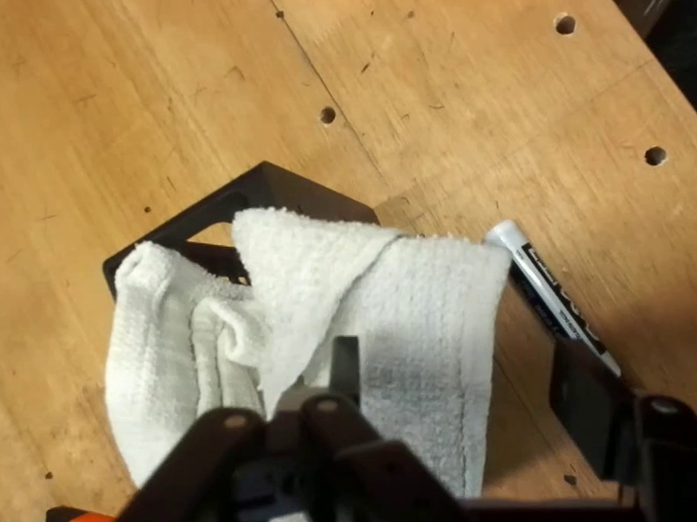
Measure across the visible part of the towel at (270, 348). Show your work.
True span: about 13.4 cm
Edge pixels: (110, 343), (491, 357)
Span in the image = sqrt((491 - 110)^2 + (357 - 343)^2) = 381 px
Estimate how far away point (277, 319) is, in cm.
18.6
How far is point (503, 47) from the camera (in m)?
0.30
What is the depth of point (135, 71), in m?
0.38
